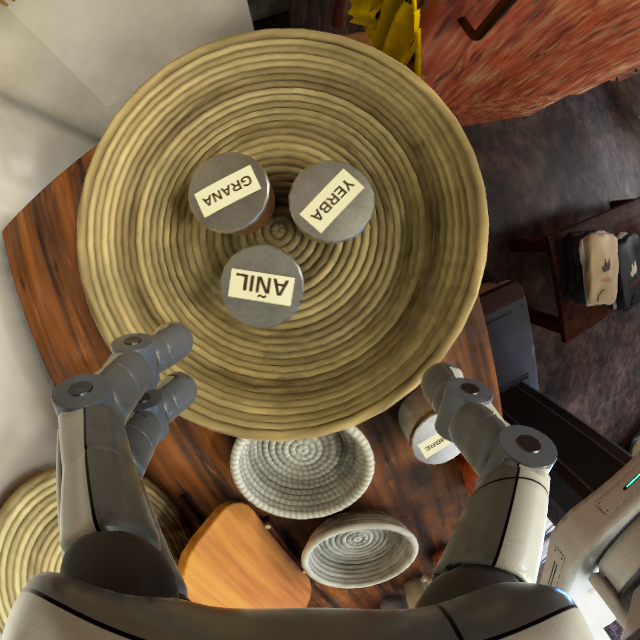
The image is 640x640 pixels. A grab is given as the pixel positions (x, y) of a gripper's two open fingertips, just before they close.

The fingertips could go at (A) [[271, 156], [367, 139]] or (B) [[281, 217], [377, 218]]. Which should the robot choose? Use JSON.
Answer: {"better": "B", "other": "misses"}

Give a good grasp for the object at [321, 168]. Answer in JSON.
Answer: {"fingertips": [[282, 188], [376, 226]]}

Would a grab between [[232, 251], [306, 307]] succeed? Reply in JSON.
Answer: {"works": true}

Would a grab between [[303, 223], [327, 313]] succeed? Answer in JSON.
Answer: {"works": false, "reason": "slips"}

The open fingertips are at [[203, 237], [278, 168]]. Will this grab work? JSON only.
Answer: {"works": true}

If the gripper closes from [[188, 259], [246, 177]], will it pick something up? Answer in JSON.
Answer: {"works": false, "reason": "finger_hits_object"}

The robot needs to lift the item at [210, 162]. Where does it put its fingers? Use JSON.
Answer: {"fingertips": [[205, 237], [268, 160]]}

